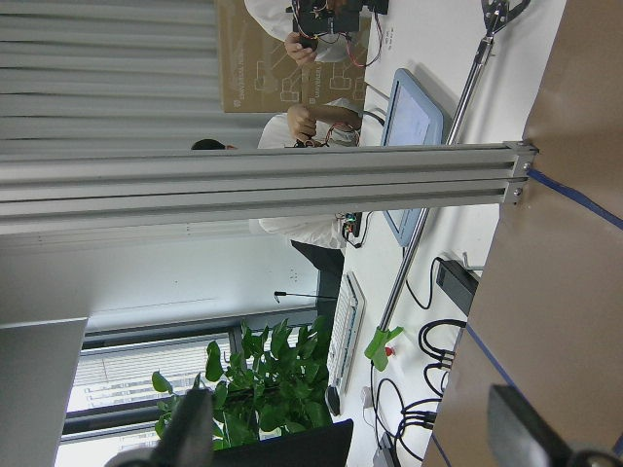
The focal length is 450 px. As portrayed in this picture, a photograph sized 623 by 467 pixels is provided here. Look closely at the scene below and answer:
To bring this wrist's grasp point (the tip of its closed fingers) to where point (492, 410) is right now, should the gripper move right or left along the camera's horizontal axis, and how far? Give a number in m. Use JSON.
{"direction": "right", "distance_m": 0.044}

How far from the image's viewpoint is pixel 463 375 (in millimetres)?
648

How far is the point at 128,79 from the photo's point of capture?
9.758 ft

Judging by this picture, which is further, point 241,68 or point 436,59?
point 241,68

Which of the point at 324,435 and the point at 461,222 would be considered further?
the point at 324,435

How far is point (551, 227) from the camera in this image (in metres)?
0.468

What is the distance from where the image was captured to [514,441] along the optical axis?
0.125 m

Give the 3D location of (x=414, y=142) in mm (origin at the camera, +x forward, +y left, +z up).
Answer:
(830, -184, 167)

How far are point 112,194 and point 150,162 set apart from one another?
41 mm

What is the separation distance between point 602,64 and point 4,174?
512mm

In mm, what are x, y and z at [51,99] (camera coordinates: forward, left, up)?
(2923, 1701, 868)

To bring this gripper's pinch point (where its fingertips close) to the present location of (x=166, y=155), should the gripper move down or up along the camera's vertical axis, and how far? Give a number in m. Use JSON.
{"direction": "up", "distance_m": 0.126}

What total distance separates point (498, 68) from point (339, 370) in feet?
3.347

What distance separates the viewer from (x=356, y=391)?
134.5 centimetres

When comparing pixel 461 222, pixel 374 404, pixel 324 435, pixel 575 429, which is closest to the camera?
pixel 575 429

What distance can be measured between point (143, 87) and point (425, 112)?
2705mm

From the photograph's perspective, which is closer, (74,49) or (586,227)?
(586,227)

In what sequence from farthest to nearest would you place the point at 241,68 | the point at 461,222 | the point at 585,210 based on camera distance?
the point at 241,68 → the point at 461,222 → the point at 585,210

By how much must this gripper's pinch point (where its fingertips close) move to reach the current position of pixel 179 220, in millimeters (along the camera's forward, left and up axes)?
(252, 134, 70)

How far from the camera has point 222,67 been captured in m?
2.666

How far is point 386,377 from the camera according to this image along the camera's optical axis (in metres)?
1.109

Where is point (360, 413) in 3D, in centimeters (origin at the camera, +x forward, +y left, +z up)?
(132.6, -13.8, -52.6)

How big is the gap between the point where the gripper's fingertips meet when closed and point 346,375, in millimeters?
1315

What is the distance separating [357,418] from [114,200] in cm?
116.1

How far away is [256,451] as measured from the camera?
0.909 m

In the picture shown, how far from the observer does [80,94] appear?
295.1cm

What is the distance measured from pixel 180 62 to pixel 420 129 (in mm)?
2624
